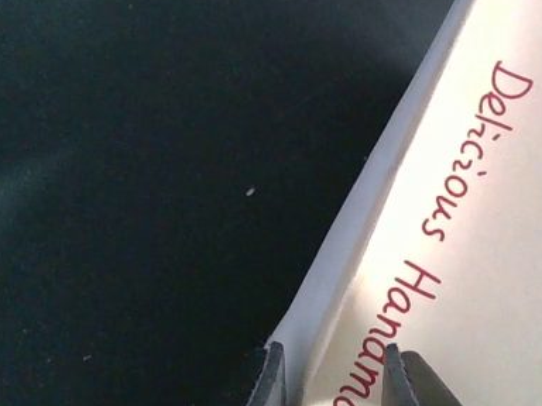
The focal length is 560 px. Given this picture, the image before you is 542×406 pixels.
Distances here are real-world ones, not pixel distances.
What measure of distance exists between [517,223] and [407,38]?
0.109 m

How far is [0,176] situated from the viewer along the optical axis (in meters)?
0.131

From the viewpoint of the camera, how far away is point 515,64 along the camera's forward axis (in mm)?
110

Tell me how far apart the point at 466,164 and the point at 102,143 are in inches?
3.48

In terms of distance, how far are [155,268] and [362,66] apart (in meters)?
0.094

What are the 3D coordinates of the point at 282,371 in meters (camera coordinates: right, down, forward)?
(0.002, 0.028, 0.092)

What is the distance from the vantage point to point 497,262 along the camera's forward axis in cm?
10.5

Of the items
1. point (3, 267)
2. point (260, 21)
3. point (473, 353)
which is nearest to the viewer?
point (473, 353)

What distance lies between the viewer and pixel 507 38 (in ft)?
0.364

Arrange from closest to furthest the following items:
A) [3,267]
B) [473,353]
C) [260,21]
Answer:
[473,353] → [3,267] → [260,21]

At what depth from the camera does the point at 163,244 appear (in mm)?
156

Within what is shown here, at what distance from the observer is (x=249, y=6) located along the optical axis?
15.8 centimetres

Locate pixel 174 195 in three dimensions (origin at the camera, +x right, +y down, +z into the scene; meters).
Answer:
(-0.026, -0.002, 0.155)

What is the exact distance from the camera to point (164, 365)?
0.533 ft

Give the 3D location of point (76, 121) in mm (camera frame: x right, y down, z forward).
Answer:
(-46, -20, 138)

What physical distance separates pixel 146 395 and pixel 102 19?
10.1cm

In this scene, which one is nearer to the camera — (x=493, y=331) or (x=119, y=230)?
(x=493, y=331)

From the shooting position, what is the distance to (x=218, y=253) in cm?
16.6

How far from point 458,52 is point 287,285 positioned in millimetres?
98

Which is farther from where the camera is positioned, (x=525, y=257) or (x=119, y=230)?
(x=119, y=230)

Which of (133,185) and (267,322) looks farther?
(267,322)

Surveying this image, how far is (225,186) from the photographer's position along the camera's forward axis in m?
0.164

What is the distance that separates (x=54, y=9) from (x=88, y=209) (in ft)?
0.157
